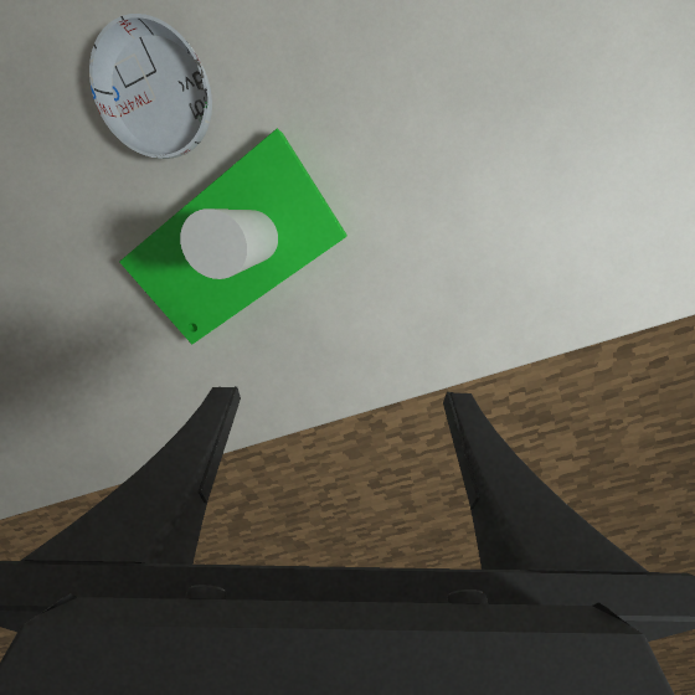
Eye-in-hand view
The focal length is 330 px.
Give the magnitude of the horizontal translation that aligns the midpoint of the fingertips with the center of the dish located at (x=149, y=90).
155 mm
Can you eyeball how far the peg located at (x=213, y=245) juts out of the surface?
58 mm
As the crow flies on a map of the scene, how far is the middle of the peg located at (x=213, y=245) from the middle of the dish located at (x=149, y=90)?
90 mm
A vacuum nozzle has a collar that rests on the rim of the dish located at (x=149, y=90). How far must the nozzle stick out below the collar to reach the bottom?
11 mm
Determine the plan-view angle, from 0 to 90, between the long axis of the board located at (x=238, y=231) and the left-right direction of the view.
34 degrees
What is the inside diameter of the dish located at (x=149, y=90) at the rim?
61 mm
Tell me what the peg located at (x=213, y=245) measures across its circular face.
31 mm
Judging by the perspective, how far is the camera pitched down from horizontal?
68 degrees
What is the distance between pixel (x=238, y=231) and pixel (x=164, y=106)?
113 mm
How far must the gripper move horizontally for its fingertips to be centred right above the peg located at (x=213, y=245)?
71 mm
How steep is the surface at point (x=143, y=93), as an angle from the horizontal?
0 degrees
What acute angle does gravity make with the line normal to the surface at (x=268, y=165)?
0 degrees
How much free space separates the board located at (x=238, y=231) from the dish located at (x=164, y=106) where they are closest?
21 mm
